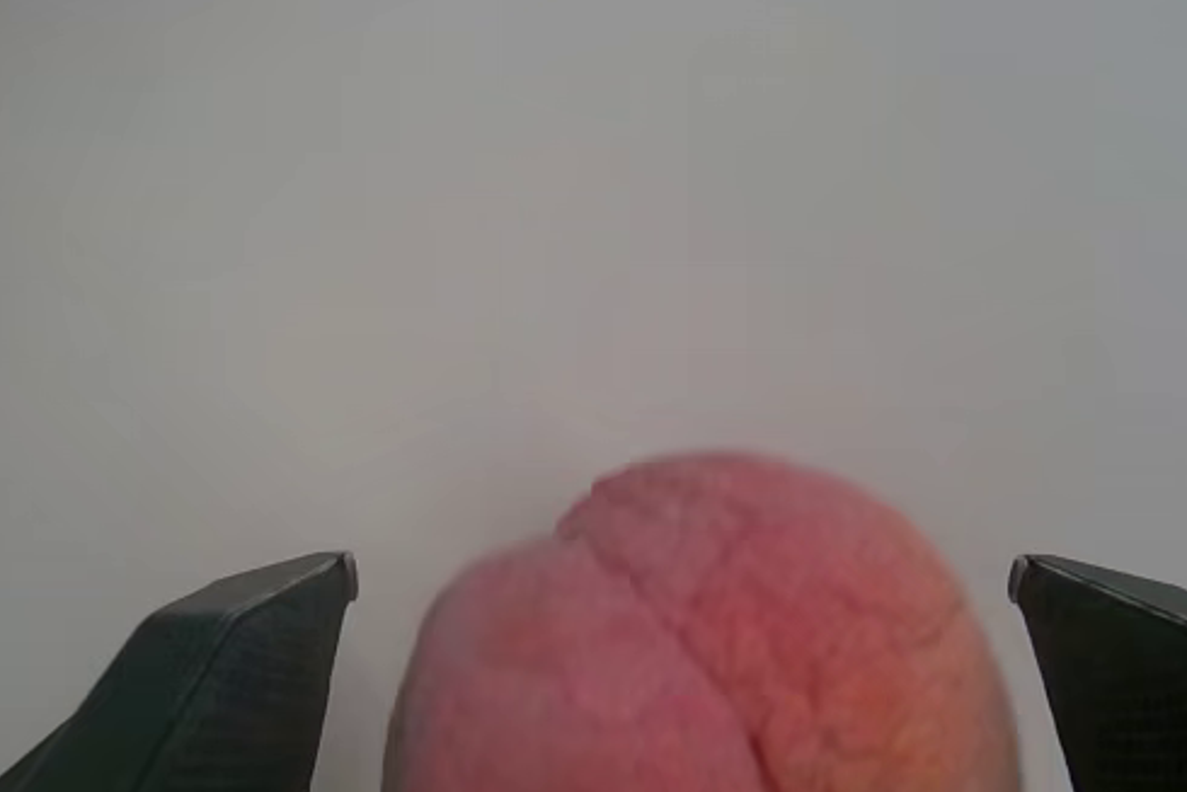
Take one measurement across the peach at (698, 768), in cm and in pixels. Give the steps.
Actual size ≈ 5.6 cm
Edges: (386, 768), (1016, 768)
Apparent size = 1016 − 386 = 630 px
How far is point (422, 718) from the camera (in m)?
0.08
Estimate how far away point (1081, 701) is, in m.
0.08
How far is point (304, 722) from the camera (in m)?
0.08
